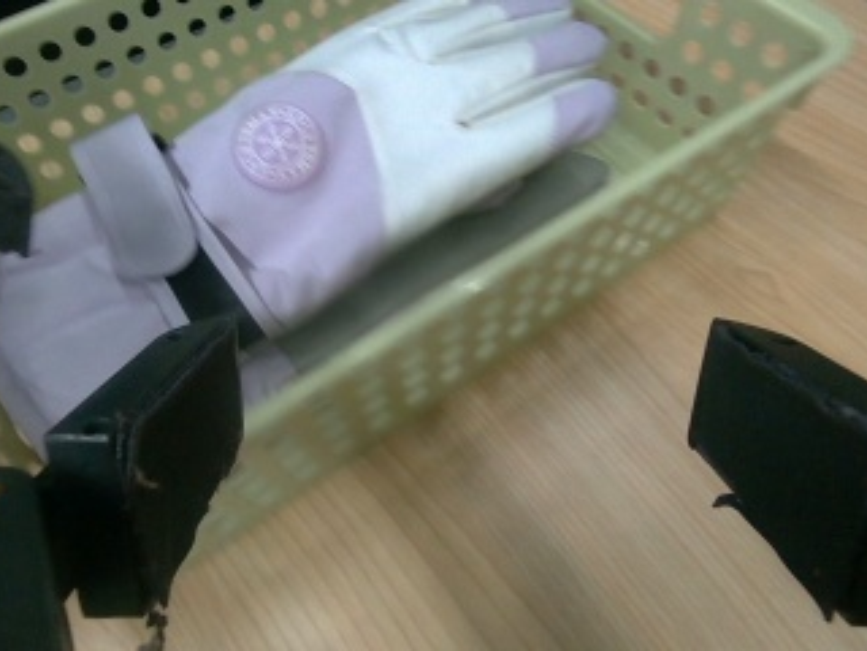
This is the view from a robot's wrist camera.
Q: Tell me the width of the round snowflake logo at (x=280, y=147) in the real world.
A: 2.8 cm
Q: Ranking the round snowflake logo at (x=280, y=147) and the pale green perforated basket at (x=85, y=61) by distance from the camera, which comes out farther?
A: The pale green perforated basket
